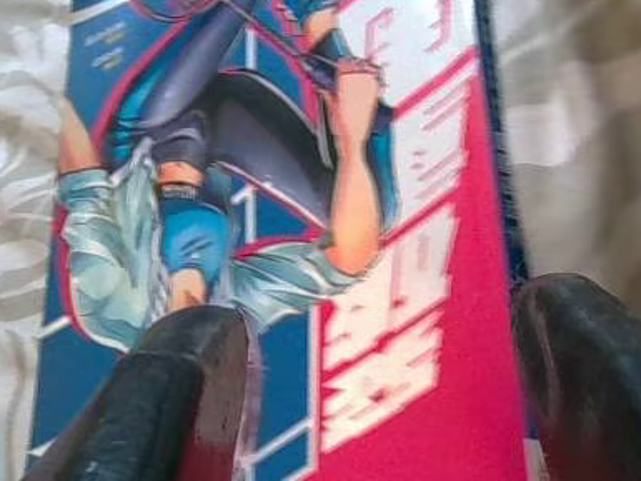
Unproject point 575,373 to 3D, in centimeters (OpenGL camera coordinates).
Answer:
(3.1, -1.6, -7.8)

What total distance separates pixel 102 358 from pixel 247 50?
0.341ft

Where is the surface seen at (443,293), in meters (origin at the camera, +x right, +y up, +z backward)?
(0.028, -0.012, -0.152)

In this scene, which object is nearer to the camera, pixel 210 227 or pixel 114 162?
pixel 210 227

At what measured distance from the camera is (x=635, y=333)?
0.073 metres

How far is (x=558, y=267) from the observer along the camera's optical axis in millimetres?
144

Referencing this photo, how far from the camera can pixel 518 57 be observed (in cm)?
16.7

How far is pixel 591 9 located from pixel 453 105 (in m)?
0.040

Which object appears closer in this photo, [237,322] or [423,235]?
[237,322]

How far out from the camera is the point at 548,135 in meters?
0.155

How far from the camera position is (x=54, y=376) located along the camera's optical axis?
21.1cm

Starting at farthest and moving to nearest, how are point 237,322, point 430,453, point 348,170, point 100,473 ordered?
point 348,170 > point 430,453 > point 237,322 > point 100,473

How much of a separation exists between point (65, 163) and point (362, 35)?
0.393 feet

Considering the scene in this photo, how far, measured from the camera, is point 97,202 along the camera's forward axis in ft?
0.756

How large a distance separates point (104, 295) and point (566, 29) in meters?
0.154

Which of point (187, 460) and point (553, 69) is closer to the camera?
point (187, 460)

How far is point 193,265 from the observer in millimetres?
196

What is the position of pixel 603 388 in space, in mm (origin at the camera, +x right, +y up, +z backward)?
(31, -16, -70)

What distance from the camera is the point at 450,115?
6.61 inches

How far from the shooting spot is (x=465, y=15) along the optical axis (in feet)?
0.577

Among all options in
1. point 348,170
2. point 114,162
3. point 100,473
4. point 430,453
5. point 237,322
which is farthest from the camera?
point 114,162

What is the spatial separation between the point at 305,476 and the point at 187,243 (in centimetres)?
7.9

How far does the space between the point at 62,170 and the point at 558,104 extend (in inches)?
6.80
